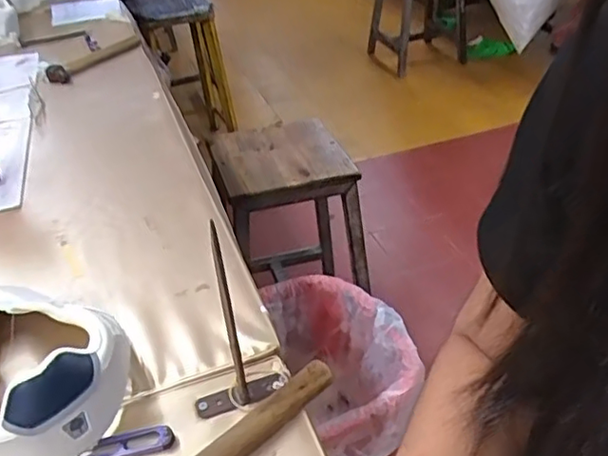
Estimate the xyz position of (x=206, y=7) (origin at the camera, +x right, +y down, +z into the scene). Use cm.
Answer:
(-31.7, -71.8, 197.8)

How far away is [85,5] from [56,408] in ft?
3.584

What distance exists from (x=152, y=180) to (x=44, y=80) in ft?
1.317

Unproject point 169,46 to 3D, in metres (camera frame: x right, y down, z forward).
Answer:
(-0.550, -0.744, 2.475)

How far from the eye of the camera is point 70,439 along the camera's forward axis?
44.8 cm

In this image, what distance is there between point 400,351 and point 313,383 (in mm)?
542

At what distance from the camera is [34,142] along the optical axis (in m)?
0.889

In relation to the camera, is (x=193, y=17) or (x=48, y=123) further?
(x=193, y=17)

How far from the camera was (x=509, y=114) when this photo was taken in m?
2.507

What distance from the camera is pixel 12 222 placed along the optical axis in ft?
2.360

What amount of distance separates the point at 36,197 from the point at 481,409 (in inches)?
25.06

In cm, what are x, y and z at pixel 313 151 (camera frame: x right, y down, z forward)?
(1.7, -15.2, 122.1)

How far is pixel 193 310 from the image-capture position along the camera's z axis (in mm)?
587

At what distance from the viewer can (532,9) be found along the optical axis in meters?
2.334

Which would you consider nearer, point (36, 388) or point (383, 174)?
point (36, 388)

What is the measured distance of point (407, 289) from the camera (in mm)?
1723

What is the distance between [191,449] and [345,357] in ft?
2.381

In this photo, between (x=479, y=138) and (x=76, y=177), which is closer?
(x=76, y=177)

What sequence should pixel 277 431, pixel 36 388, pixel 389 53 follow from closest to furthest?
1. pixel 36 388
2. pixel 277 431
3. pixel 389 53

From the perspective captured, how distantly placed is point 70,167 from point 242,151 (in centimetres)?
44.4

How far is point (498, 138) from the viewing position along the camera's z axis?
7.231 ft

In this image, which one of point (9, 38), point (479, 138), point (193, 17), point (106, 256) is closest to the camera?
point (106, 256)

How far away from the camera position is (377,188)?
76.61 inches
